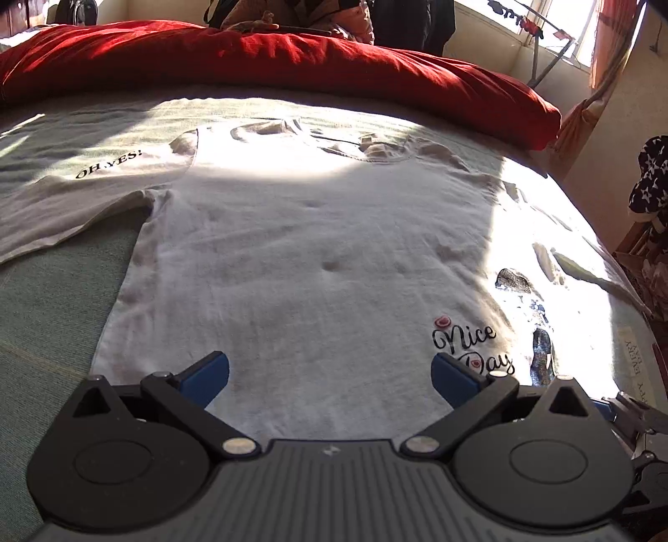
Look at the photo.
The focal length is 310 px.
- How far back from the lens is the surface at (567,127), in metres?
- 1.318 m.
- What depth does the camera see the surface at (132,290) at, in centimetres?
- 17.8 cm.
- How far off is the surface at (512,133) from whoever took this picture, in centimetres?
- 65.3 cm.
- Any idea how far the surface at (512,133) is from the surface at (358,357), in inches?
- 31.1 in.
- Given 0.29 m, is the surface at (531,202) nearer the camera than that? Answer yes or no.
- No.
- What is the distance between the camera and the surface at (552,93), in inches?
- 56.7 in.
